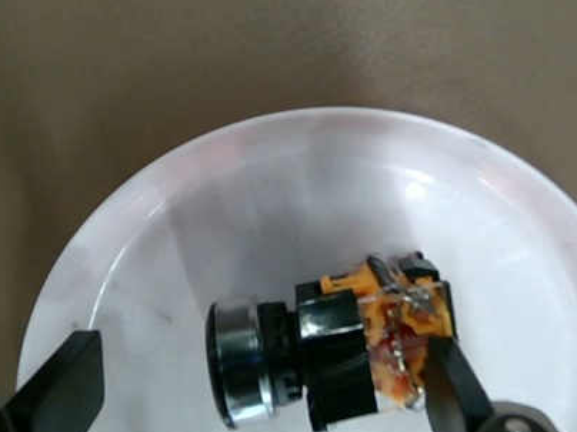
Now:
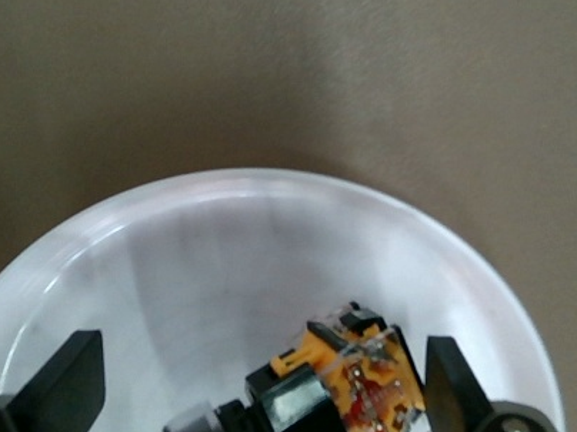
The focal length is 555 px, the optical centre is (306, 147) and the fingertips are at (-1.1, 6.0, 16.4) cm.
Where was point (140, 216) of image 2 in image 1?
[189, 174]
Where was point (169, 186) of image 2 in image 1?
[213, 139]
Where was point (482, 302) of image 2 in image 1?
[559, 237]
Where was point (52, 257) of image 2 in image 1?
[112, 222]
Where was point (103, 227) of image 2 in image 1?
[156, 189]
